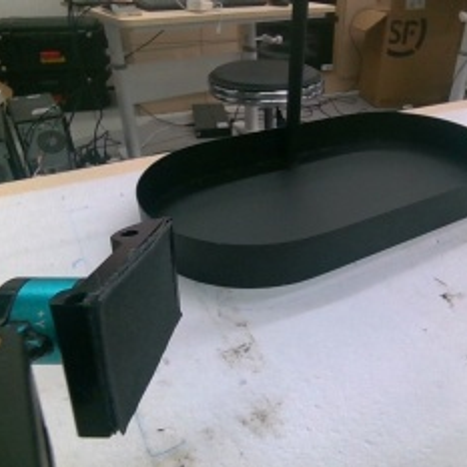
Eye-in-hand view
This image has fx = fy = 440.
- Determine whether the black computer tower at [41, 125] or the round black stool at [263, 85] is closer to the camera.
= round black stool
